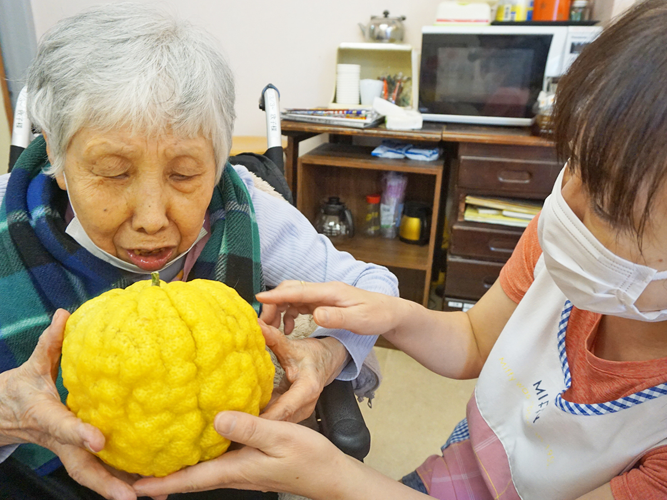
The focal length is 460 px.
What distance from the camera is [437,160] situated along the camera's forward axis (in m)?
2.40

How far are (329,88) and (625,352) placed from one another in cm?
238

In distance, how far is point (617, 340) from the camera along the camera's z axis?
85 centimetres

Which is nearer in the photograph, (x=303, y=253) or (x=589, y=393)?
(x=589, y=393)

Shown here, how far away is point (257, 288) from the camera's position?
1.07 meters

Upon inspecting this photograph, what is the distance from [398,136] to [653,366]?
1.65 metres

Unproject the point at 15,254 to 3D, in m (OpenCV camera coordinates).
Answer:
(-0.63, 0.01, 0.91)

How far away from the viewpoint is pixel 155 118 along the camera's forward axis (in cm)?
78

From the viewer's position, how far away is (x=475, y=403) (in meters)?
1.11

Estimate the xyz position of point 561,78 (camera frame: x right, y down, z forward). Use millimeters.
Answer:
(355, -267, 709)

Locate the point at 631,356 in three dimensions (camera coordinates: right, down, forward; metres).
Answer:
(0.53, 0.19, 0.81)

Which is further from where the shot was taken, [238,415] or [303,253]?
[303,253]

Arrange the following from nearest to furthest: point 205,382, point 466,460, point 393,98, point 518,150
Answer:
point 205,382
point 466,460
point 518,150
point 393,98

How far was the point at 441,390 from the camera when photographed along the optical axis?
2338 mm

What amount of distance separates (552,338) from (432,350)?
271mm

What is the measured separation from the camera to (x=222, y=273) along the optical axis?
101 centimetres

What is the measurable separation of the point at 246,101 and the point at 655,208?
2.71 m

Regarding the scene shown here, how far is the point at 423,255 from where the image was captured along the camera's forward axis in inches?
99.2

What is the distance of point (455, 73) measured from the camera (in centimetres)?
231

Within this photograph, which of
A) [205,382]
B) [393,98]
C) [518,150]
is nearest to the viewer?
[205,382]

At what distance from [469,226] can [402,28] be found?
1.18 meters

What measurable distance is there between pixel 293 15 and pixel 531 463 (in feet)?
8.65
